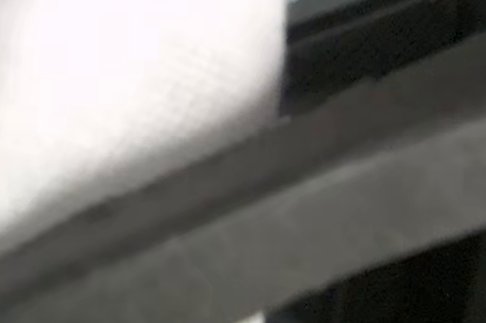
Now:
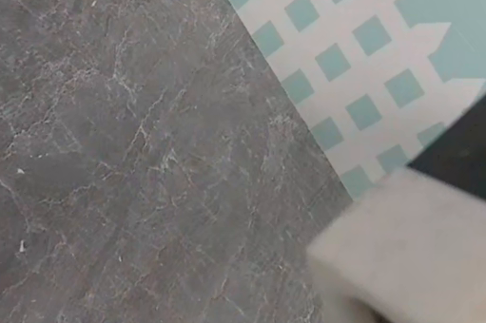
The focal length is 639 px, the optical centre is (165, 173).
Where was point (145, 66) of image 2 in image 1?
out of view
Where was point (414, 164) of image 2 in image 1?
moved
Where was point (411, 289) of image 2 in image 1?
moved
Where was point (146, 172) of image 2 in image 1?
hidden
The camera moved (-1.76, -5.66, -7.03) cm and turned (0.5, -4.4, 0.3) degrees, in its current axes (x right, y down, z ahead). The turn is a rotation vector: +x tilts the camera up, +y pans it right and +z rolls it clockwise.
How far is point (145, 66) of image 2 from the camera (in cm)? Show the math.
Same point in image 1: out of view, so can't triangulate
Estimated depth ≈ 52.7 cm
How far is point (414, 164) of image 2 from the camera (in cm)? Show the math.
Same point in image 1: it moved, so can't triangulate
Estimated depth ≈ 9.7 cm
